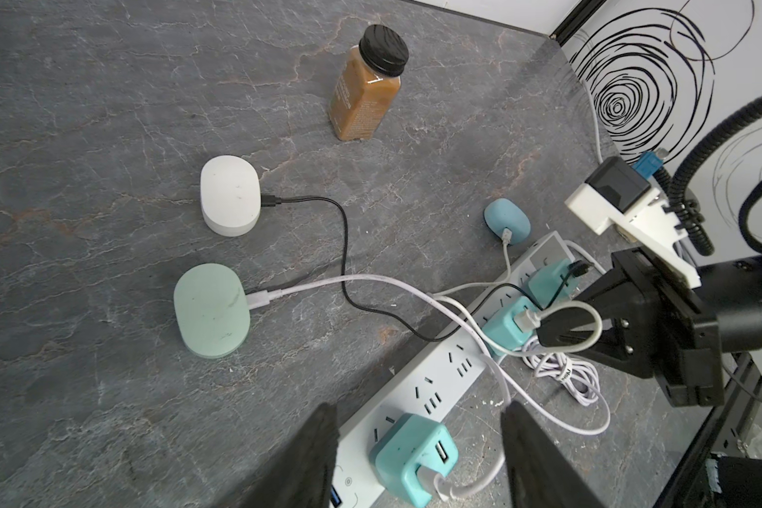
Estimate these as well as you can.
Q: Relative to the fingertips, is the black lead at pixel column 346, row 253 or the green case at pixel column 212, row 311 nearer?
A: Relative to the fingertips, the closer of the black lead at pixel column 346, row 253 and the green case is the green case.
Q: whats the distance to the white lead at pixel column 600, row 321 from the gripper fingers
A: Straight-line range from the fingertips to the white lead at pixel column 600, row 321: 20.6 cm.
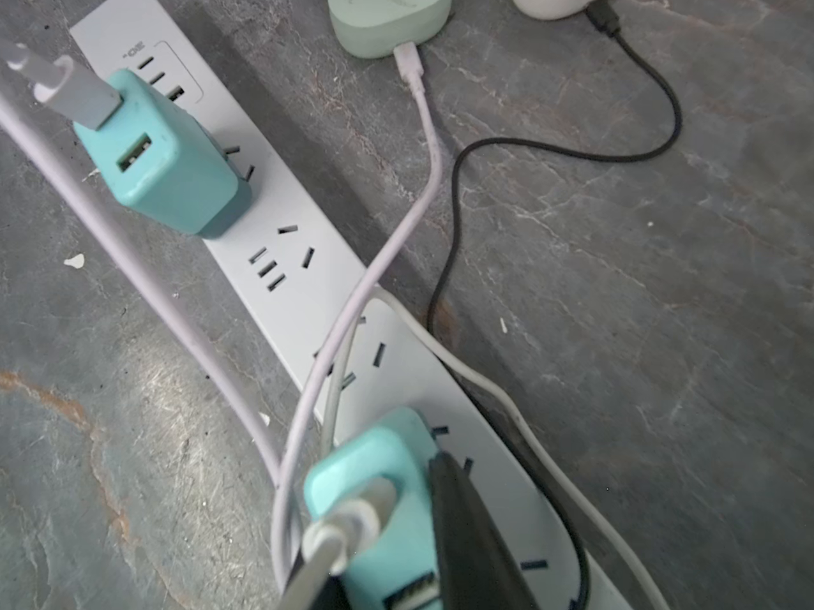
Q: whats the distance to the white power strip at pixel column 285, row 252 from the gripper fingers
A: Straight-line range from the fingertips to the white power strip at pixel column 285, row 252: 9.6 cm.
